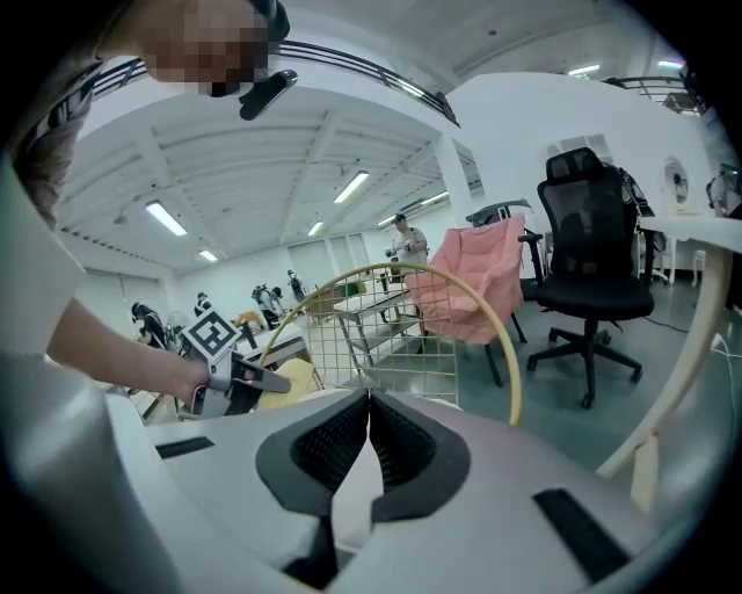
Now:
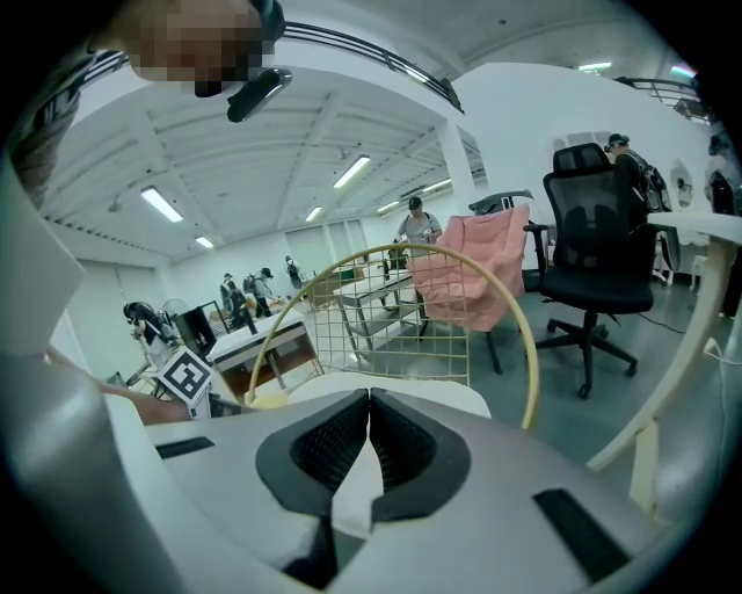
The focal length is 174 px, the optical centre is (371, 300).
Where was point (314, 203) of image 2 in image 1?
[316, 218]
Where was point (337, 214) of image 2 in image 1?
[339, 228]
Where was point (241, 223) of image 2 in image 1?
[244, 237]
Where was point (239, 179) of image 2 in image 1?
[242, 195]
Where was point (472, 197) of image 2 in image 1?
[469, 209]
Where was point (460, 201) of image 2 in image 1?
[458, 213]
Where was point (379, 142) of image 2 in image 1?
[377, 157]
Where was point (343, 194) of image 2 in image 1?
[344, 209]
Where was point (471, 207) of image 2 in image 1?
[468, 218]
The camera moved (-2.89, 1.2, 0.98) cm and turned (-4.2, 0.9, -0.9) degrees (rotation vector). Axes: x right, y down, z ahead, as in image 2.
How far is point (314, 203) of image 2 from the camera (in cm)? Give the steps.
Same point in image 1: (316, 218)
Lens distortion: too large to triangulate
Depth by eye ≈ 448.5 cm
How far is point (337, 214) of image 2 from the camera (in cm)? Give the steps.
Same point in image 1: (339, 228)
Lens distortion: small
With the camera's turn undone = (339, 228) rotated by (4.2, -0.9, 0.9) degrees = (336, 212)
Shift in y = 212 − 214 = -2 px, too small to triangulate
Depth by eye ≈ 493.9 cm
